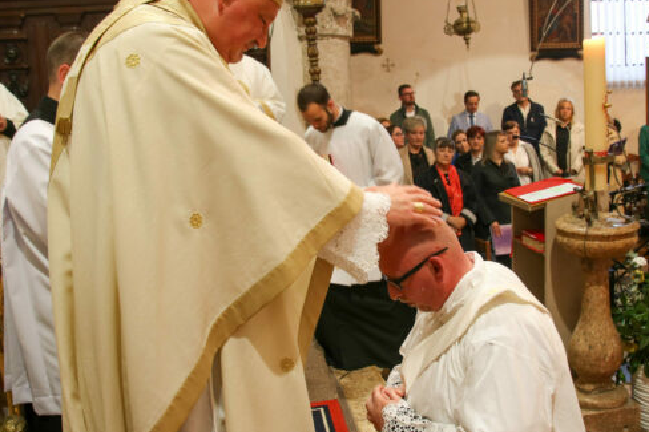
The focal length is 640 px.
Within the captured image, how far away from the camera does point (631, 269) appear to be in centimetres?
361

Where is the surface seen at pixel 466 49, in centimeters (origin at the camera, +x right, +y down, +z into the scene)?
(252, -295, 1102)

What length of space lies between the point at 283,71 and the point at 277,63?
95 millimetres

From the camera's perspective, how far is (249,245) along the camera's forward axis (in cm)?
143

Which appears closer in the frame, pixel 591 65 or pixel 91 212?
pixel 91 212

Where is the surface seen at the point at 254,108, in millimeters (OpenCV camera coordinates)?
(-161, -251, 1479)

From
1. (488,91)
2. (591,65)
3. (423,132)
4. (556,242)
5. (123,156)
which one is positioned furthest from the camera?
(488,91)

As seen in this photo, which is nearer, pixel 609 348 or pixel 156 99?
pixel 156 99

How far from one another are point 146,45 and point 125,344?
0.67 metres

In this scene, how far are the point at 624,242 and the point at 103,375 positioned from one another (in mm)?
2509

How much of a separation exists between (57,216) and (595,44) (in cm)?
240

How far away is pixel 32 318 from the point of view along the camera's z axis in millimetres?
2623

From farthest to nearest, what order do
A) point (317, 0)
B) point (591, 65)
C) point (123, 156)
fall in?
1. point (317, 0)
2. point (591, 65)
3. point (123, 156)

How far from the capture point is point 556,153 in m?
8.23

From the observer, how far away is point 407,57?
10974 mm

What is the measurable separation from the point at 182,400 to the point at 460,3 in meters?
10.7

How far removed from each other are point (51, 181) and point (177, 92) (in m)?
0.46

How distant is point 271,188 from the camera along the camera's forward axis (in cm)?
143

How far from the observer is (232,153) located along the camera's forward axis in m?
1.42

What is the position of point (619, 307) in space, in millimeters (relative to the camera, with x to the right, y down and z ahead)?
(1716, 535, 3624)

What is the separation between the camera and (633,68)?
11.6 meters

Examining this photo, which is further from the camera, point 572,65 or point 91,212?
point 572,65

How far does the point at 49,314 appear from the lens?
104 inches
